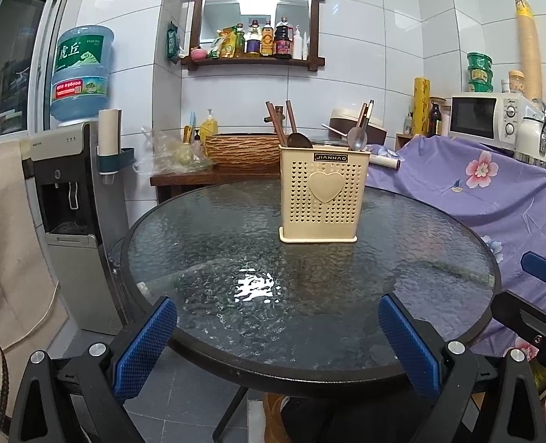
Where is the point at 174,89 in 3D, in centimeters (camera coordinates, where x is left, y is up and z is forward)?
(50.7, 67.6, 108.6)

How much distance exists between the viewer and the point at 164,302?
0.318ft

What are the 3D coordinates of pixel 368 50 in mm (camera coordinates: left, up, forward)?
(-564, 1024, 1168)

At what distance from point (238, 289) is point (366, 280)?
0.552ft

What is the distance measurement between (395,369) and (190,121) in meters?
1.39

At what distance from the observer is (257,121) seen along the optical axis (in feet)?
4.29

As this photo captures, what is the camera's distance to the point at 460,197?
0.73 m

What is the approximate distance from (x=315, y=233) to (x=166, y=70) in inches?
42.05

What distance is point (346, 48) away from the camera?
3.815 feet

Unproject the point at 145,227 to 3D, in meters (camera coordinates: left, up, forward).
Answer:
(0.262, -0.011, 0.469)

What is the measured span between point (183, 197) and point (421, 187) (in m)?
0.84

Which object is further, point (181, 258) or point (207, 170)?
point (207, 170)

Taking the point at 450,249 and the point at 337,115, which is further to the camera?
the point at 337,115

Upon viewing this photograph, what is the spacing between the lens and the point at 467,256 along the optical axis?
0.36 metres

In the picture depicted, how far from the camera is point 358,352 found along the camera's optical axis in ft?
0.67

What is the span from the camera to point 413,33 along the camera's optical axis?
1.10 meters

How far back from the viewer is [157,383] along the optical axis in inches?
29.83

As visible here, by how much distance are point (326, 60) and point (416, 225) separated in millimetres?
1152

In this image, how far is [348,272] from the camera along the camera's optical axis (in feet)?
1.10

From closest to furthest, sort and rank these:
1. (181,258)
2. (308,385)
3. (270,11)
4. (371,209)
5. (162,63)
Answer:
(308,385)
(181,258)
(371,209)
(162,63)
(270,11)

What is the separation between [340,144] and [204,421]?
119.4 cm

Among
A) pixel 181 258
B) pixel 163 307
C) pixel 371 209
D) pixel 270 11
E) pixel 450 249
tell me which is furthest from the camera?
pixel 270 11

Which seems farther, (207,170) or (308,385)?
(207,170)
